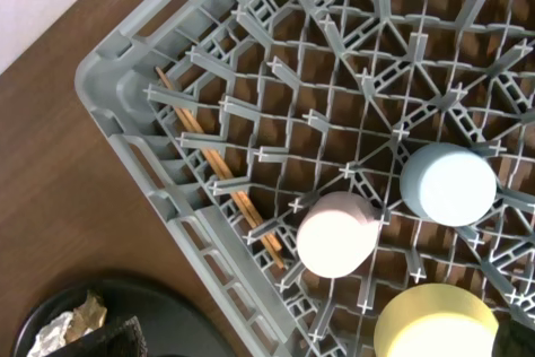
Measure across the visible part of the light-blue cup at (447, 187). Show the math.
Real size ≈ 5.9 cm
Edges: (437, 221), (460, 147)
Size in pixels = sqrt((460 - 437)^2 + (221 - 147)^2) = 77 px
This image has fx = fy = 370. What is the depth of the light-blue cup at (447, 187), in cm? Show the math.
Depth = focal length * real size / size in pixels = 370 * 5.9 / 77 = 28.4 cm
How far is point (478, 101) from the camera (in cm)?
35.9
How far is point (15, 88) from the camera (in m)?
0.468
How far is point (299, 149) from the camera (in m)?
0.398
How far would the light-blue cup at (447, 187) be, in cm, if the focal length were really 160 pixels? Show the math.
Depth = focal length * real size / size in pixels = 160 * 5.9 / 77 = 12.3 cm
